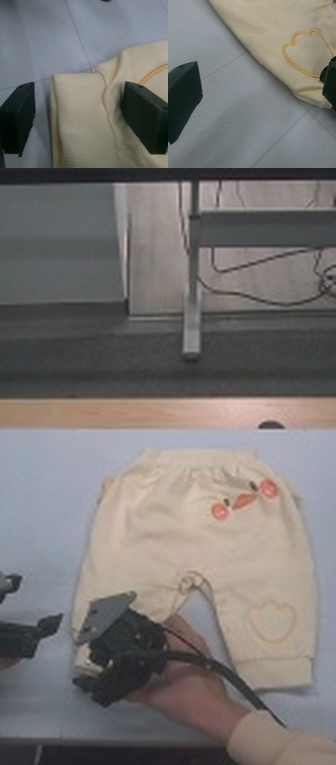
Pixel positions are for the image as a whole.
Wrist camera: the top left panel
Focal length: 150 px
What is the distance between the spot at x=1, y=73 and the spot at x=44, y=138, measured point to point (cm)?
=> 6.1 cm
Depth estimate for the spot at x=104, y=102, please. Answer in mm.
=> 96 mm
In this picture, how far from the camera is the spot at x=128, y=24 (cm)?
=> 14.8 cm
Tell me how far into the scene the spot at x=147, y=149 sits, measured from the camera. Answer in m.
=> 0.073 m
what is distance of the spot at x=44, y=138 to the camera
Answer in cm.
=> 10.1 cm
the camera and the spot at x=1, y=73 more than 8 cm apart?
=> Yes
